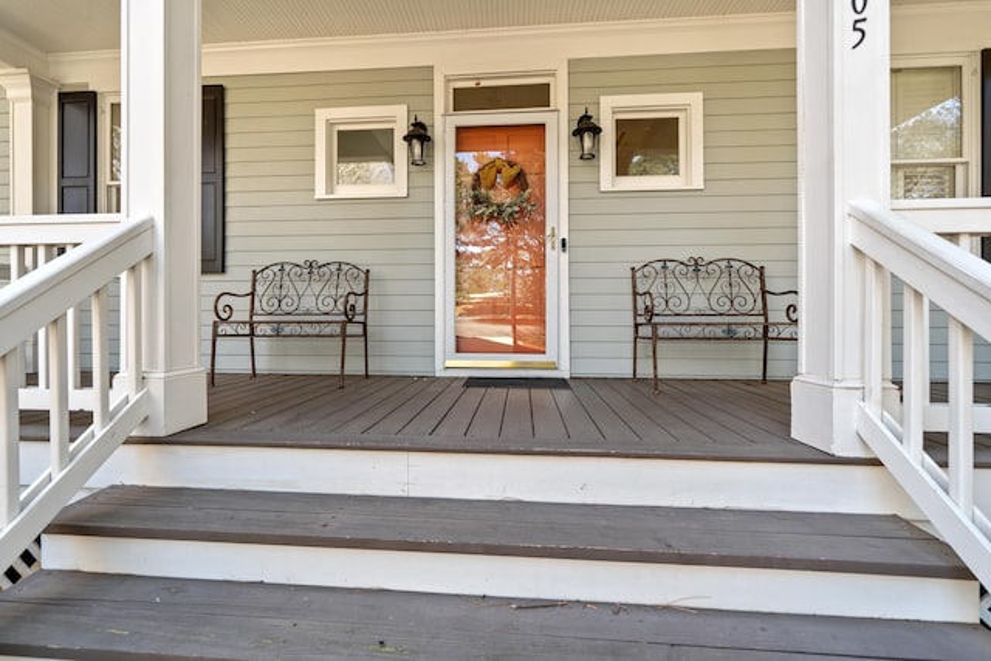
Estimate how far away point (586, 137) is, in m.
3.14
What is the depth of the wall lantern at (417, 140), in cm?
326.6
